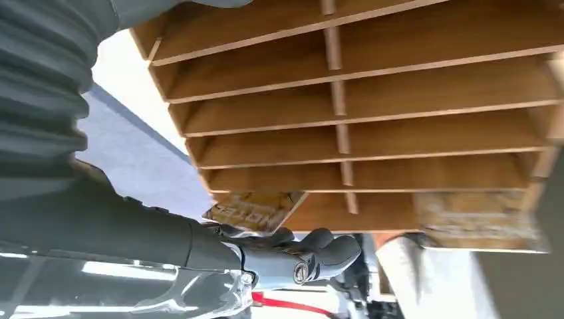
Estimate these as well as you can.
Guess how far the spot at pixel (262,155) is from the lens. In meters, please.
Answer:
Looks like 0.19 meters.
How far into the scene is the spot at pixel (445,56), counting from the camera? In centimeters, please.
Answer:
Estimated at 13 centimeters.
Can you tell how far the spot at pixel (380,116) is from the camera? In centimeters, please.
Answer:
15 centimeters or so.
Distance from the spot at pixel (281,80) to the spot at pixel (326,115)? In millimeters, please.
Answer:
Around 32 millimeters.
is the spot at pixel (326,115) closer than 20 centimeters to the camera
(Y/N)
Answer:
Y
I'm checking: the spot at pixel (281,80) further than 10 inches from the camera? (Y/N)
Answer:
N
